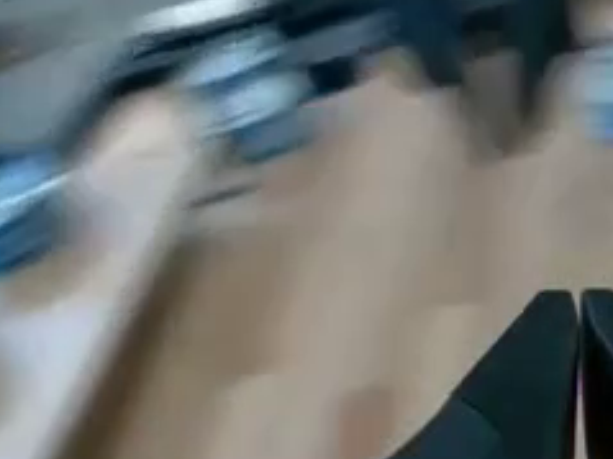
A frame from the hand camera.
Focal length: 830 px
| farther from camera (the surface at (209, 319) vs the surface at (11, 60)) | The surface at (11, 60) |
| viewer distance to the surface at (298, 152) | 64.9 cm |
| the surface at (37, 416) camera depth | 46.6 cm |
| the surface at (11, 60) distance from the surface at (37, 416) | 393.7 cm |
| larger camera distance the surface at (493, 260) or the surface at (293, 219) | The surface at (293, 219) |
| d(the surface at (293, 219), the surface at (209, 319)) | 9.1 cm |
